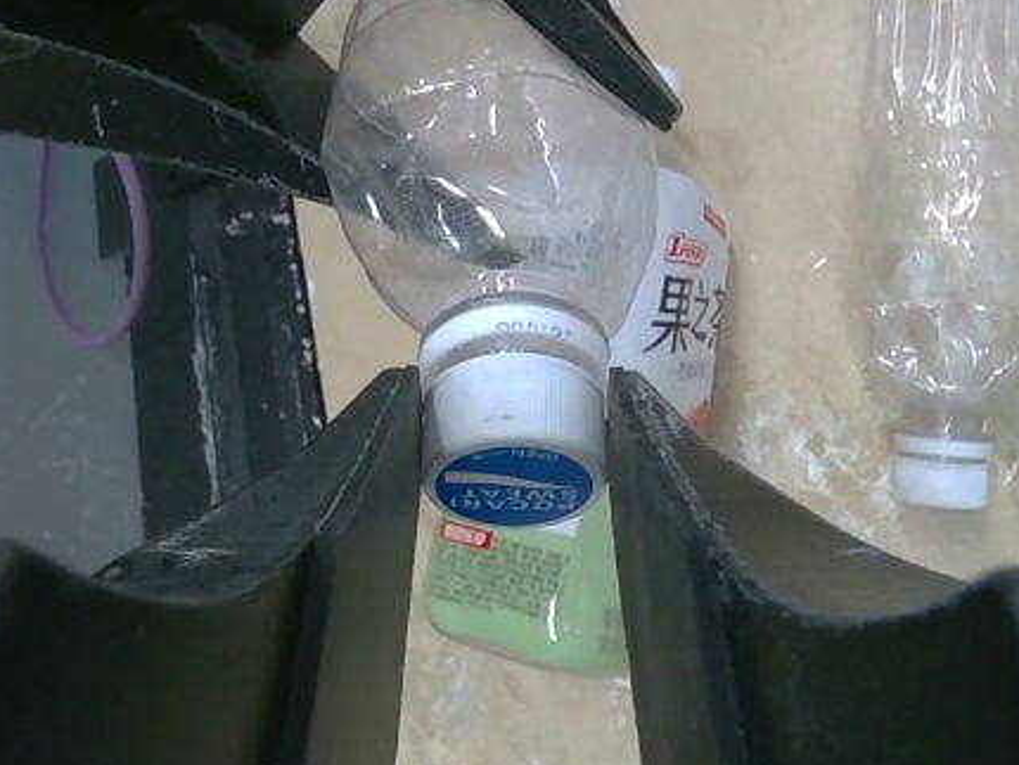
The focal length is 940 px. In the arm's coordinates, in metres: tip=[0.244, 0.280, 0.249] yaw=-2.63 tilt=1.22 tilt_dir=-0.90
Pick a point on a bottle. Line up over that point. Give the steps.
Bottle: at (958, 88)
Where the gripper would land: (517, 391)
Gap right in the image ~ 0.082 m
Gap up in the image ~ 0.123 m
Image right, in the arm's axes = (cos(yaw), sin(yaw)) = (cos(-2.63), sin(-2.63)) = (-0.872, -0.490)
Image up, in the arm's axes = (-sin(yaw), cos(yaw)) = (0.490, -0.872)
Move = gap right * image right + gap up * image up = 0.082 * (-0.872, -0.490) + 0.123 * (0.490, -0.872) = (-0.011, -0.147) m
Goal = tip + move = (0.244, 0.280) + (-0.011, -0.147) = (0.233, 0.133) m
Length of the move = sqrt((-0.011)**2 + (-0.147)**2) = 0.147 m
Already lined up (within 0.02 m)? 0.147 >= 0.02, so no
